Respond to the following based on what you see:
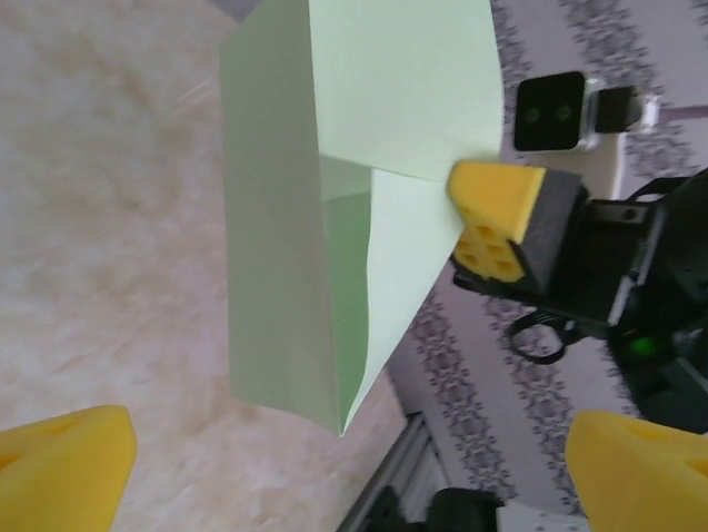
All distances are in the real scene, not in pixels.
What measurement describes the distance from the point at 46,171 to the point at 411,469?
0.590m

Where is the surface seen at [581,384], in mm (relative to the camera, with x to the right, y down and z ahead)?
(352, 183, 675)

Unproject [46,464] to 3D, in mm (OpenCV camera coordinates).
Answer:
(-48, 31, 67)

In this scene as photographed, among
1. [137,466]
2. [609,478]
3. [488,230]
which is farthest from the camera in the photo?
[137,466]

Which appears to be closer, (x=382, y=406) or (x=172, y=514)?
(x=172, y=514)

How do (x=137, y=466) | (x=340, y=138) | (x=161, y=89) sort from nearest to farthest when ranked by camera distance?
(x=340, y=138), (x=137, y=466), (x=161, y=89)

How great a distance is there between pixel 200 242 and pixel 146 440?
0.628 feet

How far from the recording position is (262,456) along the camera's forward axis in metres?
0.392

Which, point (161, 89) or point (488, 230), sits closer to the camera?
point (488, 230)

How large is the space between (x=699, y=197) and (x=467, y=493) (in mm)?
319

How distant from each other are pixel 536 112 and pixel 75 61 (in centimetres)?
37.4

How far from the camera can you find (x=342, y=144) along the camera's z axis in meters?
0.143

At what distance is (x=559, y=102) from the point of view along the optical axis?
212mm

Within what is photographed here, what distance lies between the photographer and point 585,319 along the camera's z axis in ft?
0.625

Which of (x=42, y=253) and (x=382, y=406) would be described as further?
(x=382, y=406)

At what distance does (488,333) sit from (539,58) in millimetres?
427

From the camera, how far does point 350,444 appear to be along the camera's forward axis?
1.735 feet

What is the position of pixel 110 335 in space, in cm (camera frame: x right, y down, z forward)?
(-17.2, 4.9, 30.4)

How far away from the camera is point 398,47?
6.05 inches

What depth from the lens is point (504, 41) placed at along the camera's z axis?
2.162 ft

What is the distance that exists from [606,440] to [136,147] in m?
0.422

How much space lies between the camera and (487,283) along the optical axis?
219 millimetres

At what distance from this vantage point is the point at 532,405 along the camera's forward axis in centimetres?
70.6
